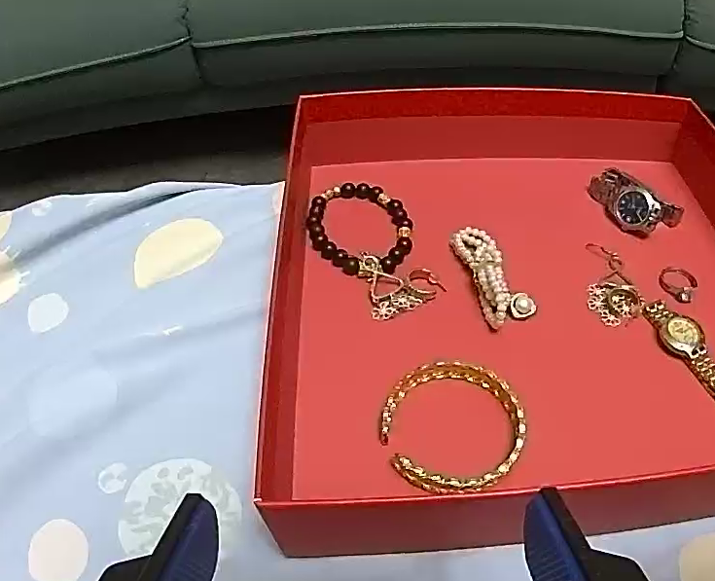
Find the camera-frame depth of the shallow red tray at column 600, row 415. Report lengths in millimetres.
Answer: 230 millimetres.
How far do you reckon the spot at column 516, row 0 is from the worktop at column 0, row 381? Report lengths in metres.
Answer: 0.740 metres.
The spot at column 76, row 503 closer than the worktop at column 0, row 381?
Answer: Yes.
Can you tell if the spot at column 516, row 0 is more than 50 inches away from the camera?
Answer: No.
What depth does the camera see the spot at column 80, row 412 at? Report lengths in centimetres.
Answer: 24.3 centimetres.
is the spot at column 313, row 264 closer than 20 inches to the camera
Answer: Yes.
